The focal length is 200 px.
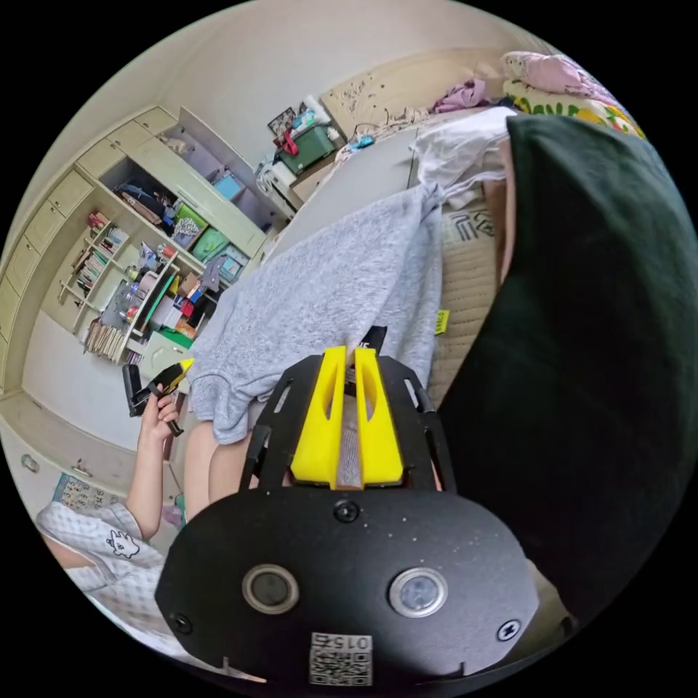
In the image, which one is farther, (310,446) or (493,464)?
(493,464)

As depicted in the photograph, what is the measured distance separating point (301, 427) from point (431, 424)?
0.050 metres

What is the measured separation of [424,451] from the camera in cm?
6.3

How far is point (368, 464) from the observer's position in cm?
6.0

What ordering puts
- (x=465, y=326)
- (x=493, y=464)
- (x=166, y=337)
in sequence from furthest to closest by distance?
1. (x=166, y=337)
2. (x=465, y=326)
3. (x=493, y=464)

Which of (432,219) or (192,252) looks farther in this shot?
(192,252)

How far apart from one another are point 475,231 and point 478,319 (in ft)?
0.501

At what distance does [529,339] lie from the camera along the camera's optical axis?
0.097m

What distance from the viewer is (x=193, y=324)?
2.143m

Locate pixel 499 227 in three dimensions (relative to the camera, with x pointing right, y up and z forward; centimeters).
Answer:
(18.4, 15.5, 18.3)

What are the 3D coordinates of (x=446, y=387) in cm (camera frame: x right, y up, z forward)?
(9.3, -3.3, 18.2)

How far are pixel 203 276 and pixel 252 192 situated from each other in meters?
1.726

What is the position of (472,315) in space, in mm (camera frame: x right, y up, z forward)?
(131, 40, 194)

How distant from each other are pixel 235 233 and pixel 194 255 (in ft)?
1.934

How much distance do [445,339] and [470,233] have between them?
0.577ft

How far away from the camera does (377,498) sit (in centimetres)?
4.7

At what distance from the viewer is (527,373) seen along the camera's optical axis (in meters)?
0.093

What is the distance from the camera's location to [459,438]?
0.119 m

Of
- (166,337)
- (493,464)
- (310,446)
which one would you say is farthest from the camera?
(166,337)

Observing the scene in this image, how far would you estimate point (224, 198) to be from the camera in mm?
1871

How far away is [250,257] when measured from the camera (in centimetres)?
230.3

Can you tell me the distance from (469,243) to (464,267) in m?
0.050

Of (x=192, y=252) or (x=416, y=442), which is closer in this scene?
(x=416, y=442)
